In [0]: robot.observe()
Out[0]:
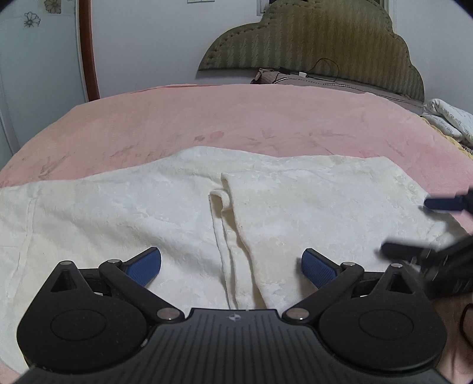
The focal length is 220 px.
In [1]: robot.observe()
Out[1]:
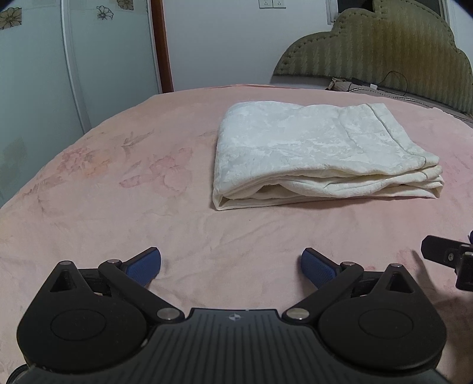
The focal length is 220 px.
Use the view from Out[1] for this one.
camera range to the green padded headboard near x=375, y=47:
98.8 cm
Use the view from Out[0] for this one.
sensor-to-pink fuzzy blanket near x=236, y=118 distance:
40.1 cm
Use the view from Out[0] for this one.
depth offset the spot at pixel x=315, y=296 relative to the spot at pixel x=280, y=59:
-117.4 cm
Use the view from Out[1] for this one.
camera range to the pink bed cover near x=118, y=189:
23.0 cm
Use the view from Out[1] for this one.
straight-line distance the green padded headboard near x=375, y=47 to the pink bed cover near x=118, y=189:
166.0 cm
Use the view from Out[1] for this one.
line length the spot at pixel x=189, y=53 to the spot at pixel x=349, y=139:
146.4 cm
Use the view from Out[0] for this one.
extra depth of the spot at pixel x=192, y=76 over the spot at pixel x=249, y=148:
97.5 cm
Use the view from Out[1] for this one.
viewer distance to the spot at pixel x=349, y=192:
17.9 cm
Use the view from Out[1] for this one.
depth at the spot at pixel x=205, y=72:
135.2 cm
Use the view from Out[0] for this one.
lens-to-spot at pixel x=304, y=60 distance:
125.4 cm
